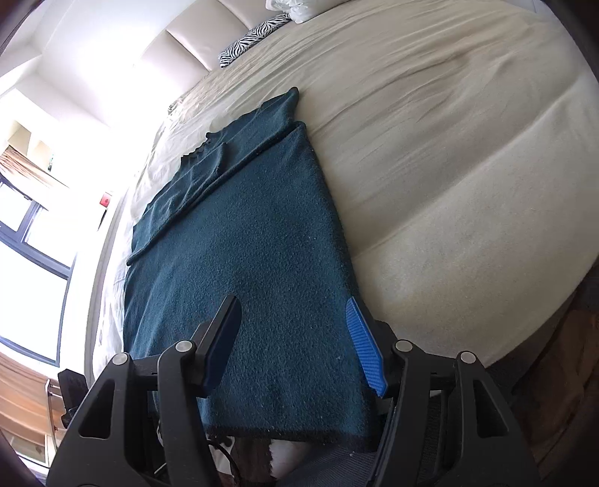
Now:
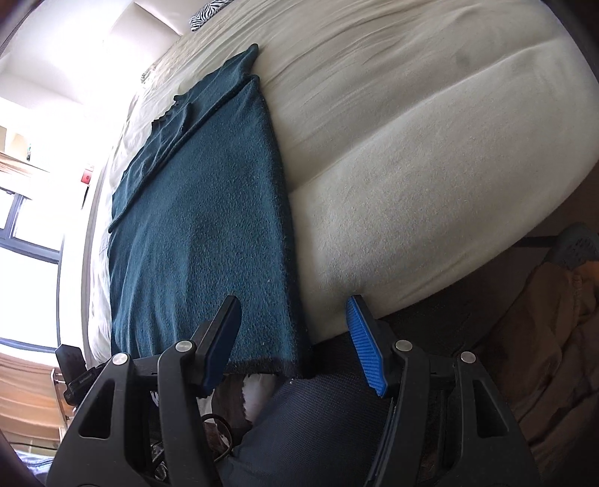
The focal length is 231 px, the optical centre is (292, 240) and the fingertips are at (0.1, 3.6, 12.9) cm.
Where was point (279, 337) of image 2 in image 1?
[343, 413]
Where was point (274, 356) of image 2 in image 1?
[332, 428]
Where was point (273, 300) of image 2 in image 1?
[342, 377]
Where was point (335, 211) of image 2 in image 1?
[410, 286]
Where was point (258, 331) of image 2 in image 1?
[316, 405]
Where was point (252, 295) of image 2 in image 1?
[312, 369]
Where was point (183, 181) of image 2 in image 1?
[219, 228]
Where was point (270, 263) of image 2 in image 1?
[338, 338]
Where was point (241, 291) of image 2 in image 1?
[297, 363]
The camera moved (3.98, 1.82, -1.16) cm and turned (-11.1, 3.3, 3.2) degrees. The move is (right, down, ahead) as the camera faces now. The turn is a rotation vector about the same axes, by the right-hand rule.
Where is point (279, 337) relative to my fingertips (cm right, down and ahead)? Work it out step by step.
Match in image 1: (343, 413)
Lens distortion: too large to triangulate
Depth ~ 15.5 cm
Right of the camera ~ -0.9 cm
Down from the camera ~ 7.0 cm
From the fingertips = (right, down, depth) - fingertips = (-0.9, 7.0, 15.5) - (0.1, 3.6, 12.9) = (-1.0, 3.4, 2.6) cm
Would the fingertips close on that exact spot? no
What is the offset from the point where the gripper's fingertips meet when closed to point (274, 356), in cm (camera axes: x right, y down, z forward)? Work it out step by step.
Match in image 1: (332, 428)
Lens distortion: too large to triangulate
Depth ~ 15.6 cm
Right of the camera ~ -1.3 cm
Down from the camera ~ 8.6 cm
From the fingertips = (right, down, depth) - fingertips = (-1.3, 8.6, 15.6) - (0.1, 3.6, 12.9) = (-1.4, 5.0, 2.7) cm
Would the fingertips close on that exact spot? no
